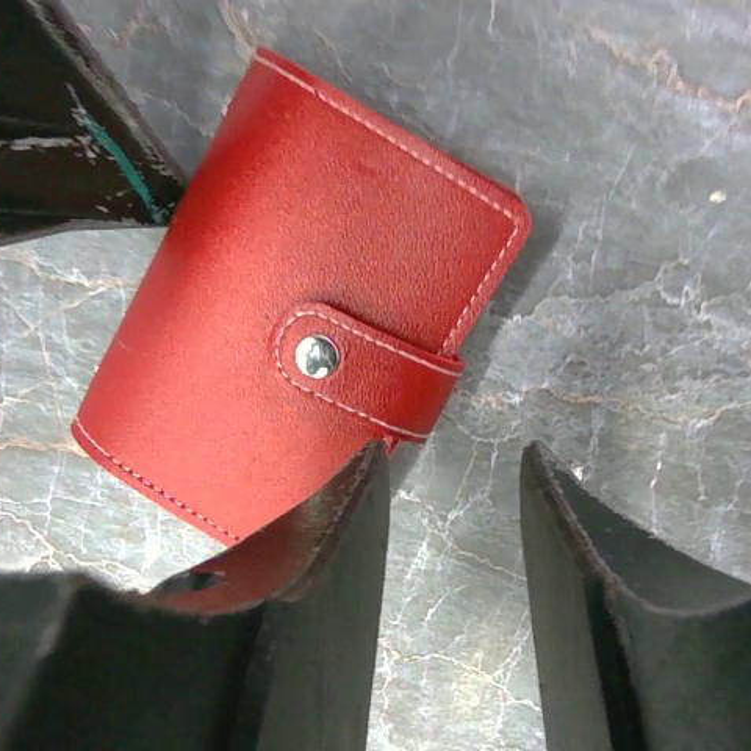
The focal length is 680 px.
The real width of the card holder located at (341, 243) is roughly 3 inches.
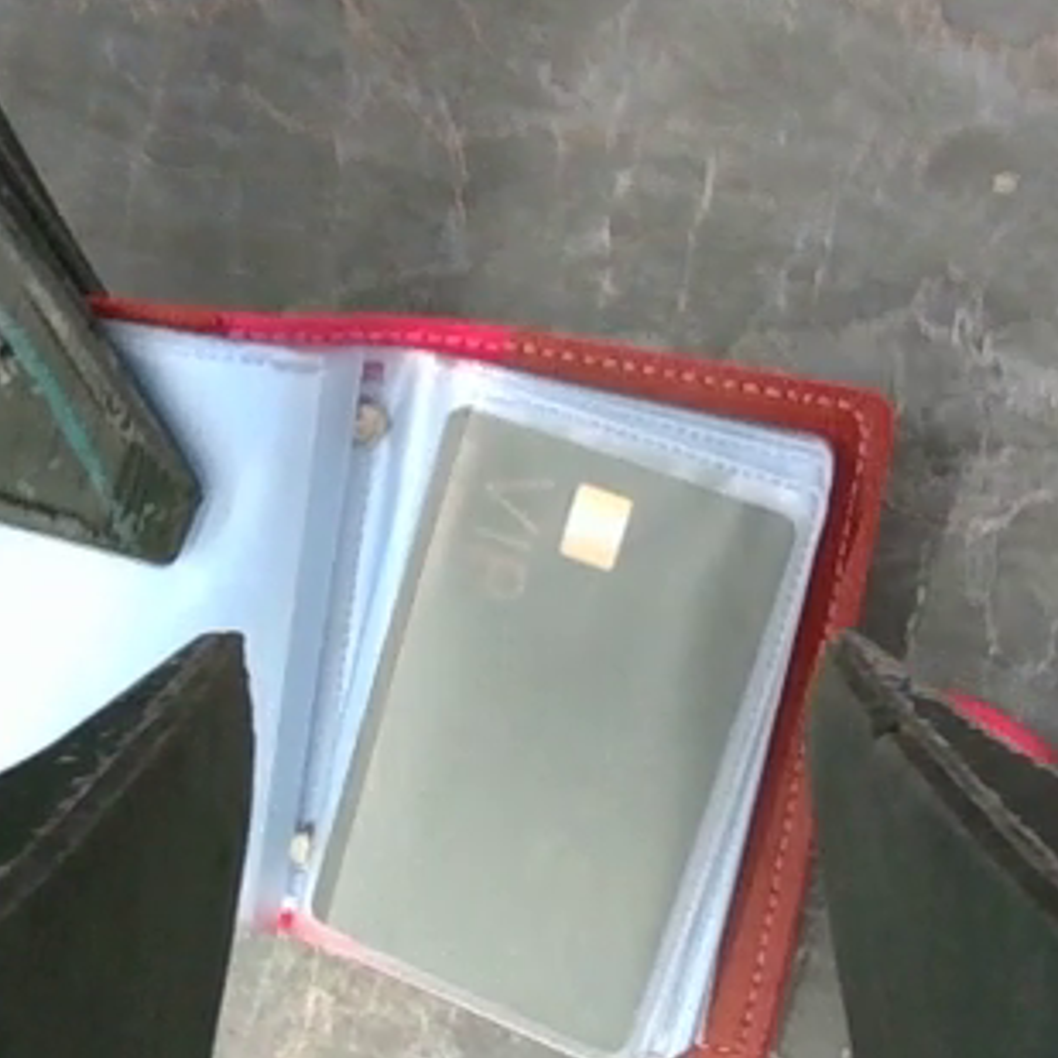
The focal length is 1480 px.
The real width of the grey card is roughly 2 inches.
